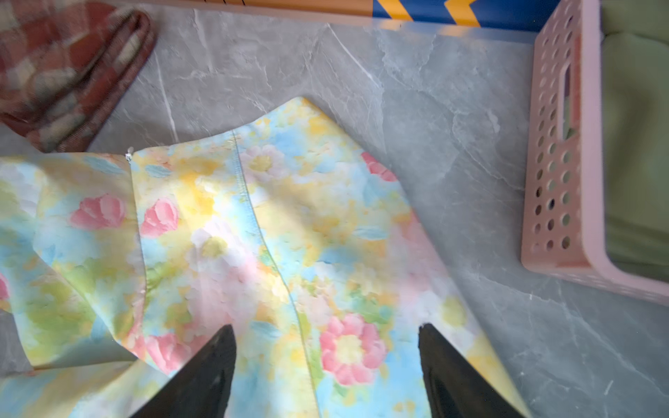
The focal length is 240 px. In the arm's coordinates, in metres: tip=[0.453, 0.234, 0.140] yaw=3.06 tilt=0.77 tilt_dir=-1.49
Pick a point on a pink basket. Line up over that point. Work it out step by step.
Pink basket: at (563, 251)
Going straight down, the gripper lands at: (342, 308)
Gap right in the picture ≈ 0.149 m
Gap up in the picture ≈ 0.036 m
Picture right, in the arm's axes = (cos(yaw), sin(yaw)) = (cos(3.06), sin(3.06)) = (-0.997, 0.082)
Picture up, in the arm's axes = (-sin(yaw), cos(yaw)) = (-0.082, -0.997)
Move = gap right * picture right + gap up * picture up = 0.149 * (-0.997, 0.082) + 0.036 * (-0.082, -0.997) = (-0.152, -0.024) m
Target = tip + move = (0.453, 0.234) + (-0.152, -0.024) = (0.301, 0.210) m
Distance to move = sqrt((-0.152)^2 + (-0.024)^2) = 0.154 m
Lined up already (within 0.02 m)? 0.154 >= 0.02, so no
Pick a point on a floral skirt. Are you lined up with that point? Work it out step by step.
Floral skirt: at (259, 228)
Going straight down, the gripper lands at: (342, 308)
Gap right in the picture ≈ -0.069 m
Gap up in the picture ≈ 0.060 m
Picture right, in the arm's axes = (cos(yaw), sin(yaw)) = (cos(3.06), sin(3.06)) = (-0.997, 0.082)
Picture up, in the arm's axes = (-sin(yaw), cos(yaw)) = (-0.082, -0.997)
Move = gap right * picture right + gap up * picture up = -0.069 * (-0.997, 0.082) + 0.060 * (-0.082, -0.997) = (0.064, -0.065) m
Target = tip + move = (0.453, 0.234) + (0.064, -0.065) = (0.517, 0.169) m
Distance to move = sqrt(0.064^2 + (-0.065)^2) = 0.091 m
Lined up (within 0.02 m)? 0.091 >= 0.02, so no
